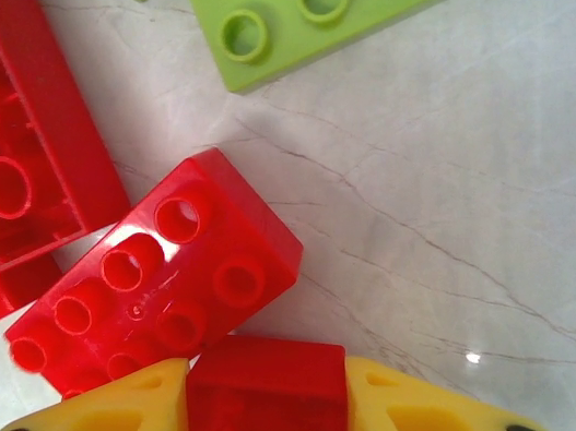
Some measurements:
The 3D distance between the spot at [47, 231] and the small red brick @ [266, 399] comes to 0.060m.
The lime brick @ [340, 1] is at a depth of 0.076m.
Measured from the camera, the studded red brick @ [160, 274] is 0.088m away.
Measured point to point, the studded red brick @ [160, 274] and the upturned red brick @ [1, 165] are 0.040m apart.
